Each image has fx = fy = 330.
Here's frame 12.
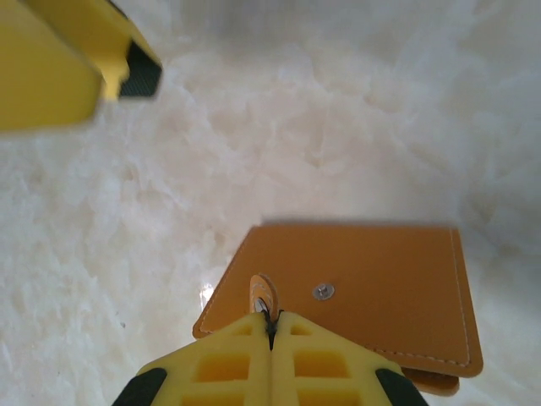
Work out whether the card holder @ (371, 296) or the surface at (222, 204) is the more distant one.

surface at (222, 204)

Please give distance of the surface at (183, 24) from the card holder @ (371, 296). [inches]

9.0

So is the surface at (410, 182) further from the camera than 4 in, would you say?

Yes.

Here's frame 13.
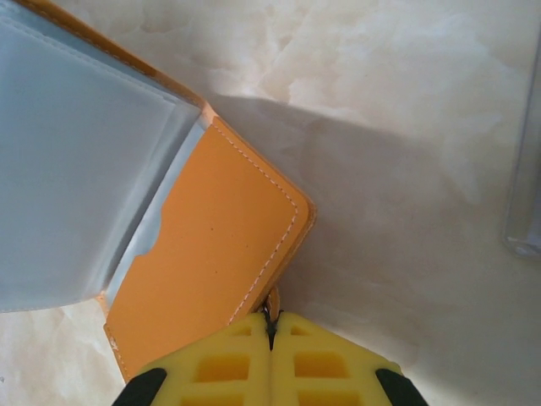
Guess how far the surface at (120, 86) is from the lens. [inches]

3.9

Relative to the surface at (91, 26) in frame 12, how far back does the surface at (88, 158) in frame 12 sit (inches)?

5.9

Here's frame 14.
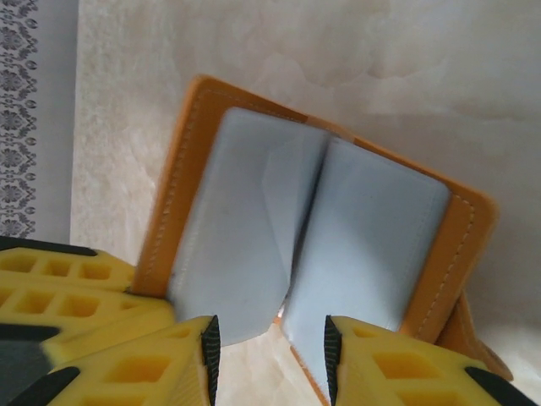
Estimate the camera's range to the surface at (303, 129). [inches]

4.2

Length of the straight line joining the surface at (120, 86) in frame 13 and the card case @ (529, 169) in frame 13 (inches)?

4.7

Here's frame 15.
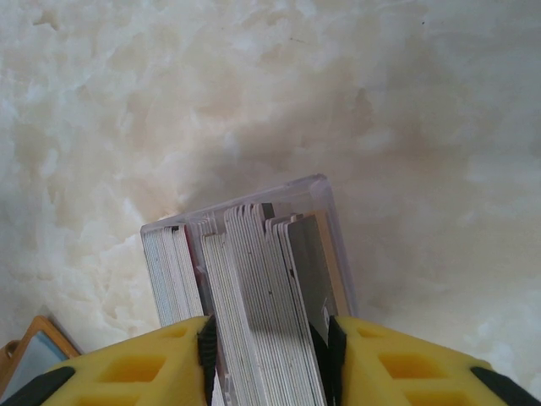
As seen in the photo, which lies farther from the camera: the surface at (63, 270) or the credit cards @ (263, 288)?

surface at (63, 270)

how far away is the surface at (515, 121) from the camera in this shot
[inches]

5.5

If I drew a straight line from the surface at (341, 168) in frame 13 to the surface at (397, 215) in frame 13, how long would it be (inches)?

0.9

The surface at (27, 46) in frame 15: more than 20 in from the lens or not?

No.

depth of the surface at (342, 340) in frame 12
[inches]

2.9

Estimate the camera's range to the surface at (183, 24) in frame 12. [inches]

9.6

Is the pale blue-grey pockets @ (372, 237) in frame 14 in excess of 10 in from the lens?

No.

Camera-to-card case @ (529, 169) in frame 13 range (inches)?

3.5

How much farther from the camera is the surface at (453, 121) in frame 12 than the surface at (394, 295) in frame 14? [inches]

2.6

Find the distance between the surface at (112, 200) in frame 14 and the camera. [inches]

14.5

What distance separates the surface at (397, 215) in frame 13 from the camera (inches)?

4.1

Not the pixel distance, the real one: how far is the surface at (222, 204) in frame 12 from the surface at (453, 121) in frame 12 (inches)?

5.4

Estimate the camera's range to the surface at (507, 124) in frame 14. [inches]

3.9

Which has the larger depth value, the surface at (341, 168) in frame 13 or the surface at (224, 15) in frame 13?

surface at (224, 15) in frame 13

